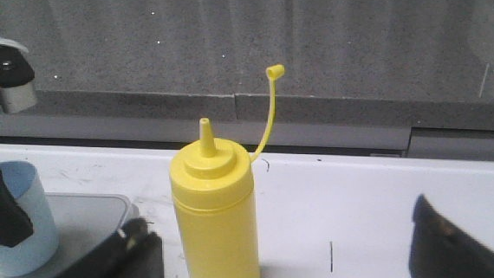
1. The arm nudges the cup located at (20, 260) directly toward the bottle located at (211, 171). In which image direction does the cup located at (20, 260) move, right or left?
right
2. If someone at the camera is told to take the leftmost of the two, which do they pick, the bottle located at (211, 171) or the cup located at (20, 260)?
the cup
3. Suppose the photo is turned upside down. Does the cup located at (20, 260) end up nearer the bottom than the bottle located at (211, 171)?
no
